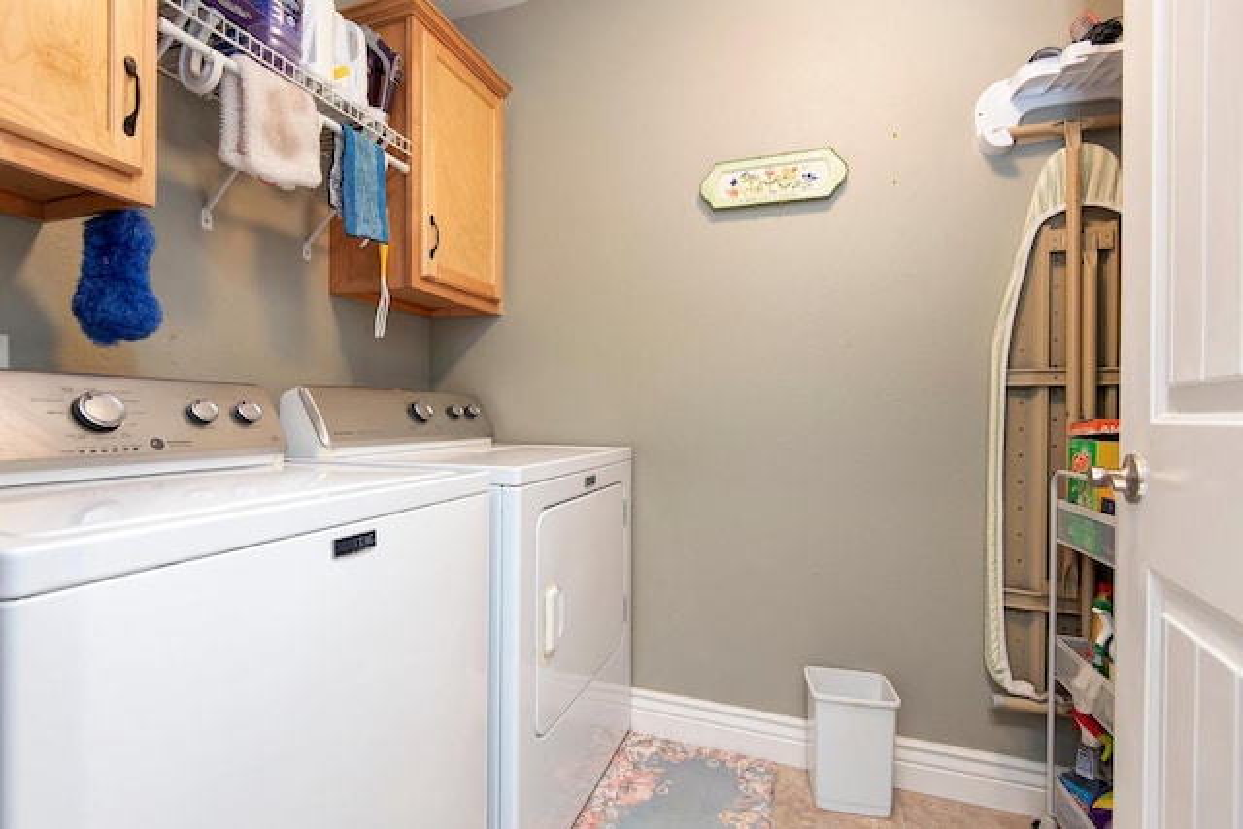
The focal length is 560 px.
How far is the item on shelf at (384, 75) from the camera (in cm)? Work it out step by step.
Opposite edges: (378, 33), (386, 114)
True size ≈ 23.3 cm
Apparent size = √((386 - 378)² + (114 - 33)²) = 81 px
Distance = focal length · true size / apparent size = 560 · 23.3 / 81 = 161.1 cm
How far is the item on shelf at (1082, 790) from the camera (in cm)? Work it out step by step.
Opposite edges: (1059, 779), (1112, 798)
True size ≈ 12.9 cm
Apparent size = √((1112 - 1059)² + (798 - 779)²) = 56 px
Distance = focal length · true size / apparent size = 560 · 12.9 / 56 = 129.0 cm
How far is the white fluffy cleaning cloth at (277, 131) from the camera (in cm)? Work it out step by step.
Opposite edges: (268, 69), (269, 185)
True size ≈ 25.1 cm
Apparent size = √((269 - 268)² + (185 - 69)²) = 116 px
Distance = focal length · true size / apparent size = 560 · 25.1 / 116 = 121.2 cm
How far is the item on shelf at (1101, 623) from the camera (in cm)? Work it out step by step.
Opposite edges: (1103, 581), (1103, 674)
True size ≈ 21.0 cm
Apparent size = 674 - 581 = 93 px
Distance = focal length · true size / apparent size = 560 · 21.0 / 93 = 126.5 cm
